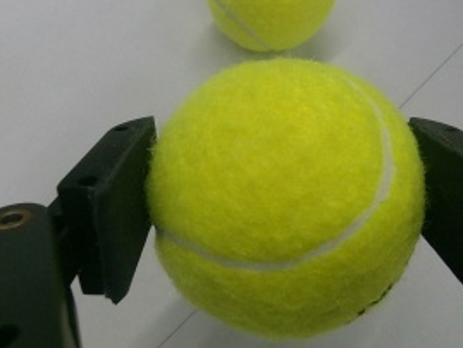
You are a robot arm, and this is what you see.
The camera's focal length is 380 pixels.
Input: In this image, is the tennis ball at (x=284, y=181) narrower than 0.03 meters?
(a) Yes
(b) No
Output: (b)
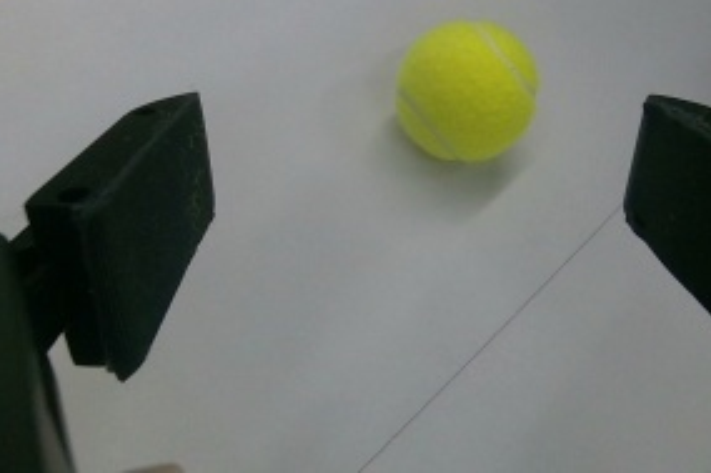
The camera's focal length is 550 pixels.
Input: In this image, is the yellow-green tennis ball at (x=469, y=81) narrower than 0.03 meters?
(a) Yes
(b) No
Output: (b)
